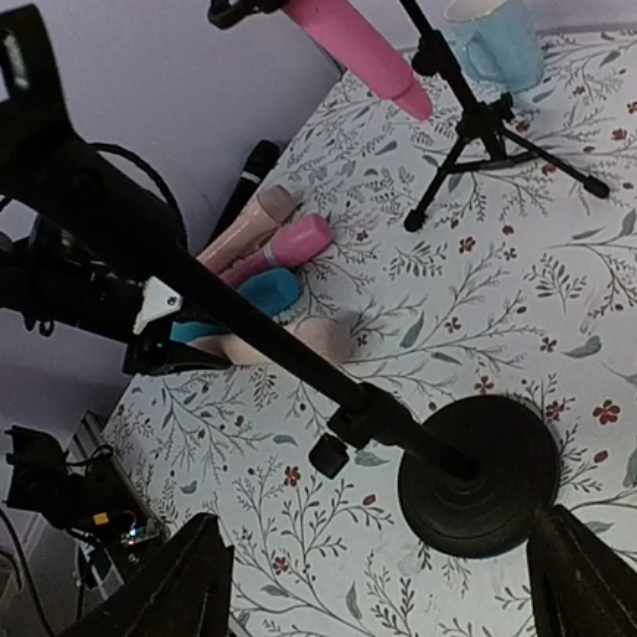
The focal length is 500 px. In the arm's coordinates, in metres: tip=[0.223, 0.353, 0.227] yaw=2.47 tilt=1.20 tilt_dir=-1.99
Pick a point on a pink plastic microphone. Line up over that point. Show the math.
Pink plastic microphone: at (319, 9)
Spot straight below the gripper: (587, 574)
Gap right in the picture ≈ -0.023 m
Gap up in the picture ≈ 0.274 m
Picture right, in the arm's axes = (cos(yaw), sin(yaw)) = (cos(2.47), sin(2.47)) = (-0.783, 0.622)
Picture up, in the arm's axes = (-sin(yaw), cos(yaw)) = (-0.622, -0.783)
Move = gap right * picture right + gap up * picture up = -0.023 * (-0.783, 0.622) + 0.274 * (-0.622, -0.783) = (-0.152, -0.229) m
New position = tip + move = (0.223, 0.353) + (-0.152, -0.229) = (0.071, 0.124) m
Length of the move = sqrt((-0.152)^2 + (-0.229)^2) = 0.275 m
Already lined up (within 0.02 m)? 0.275 >= 0.02, so no
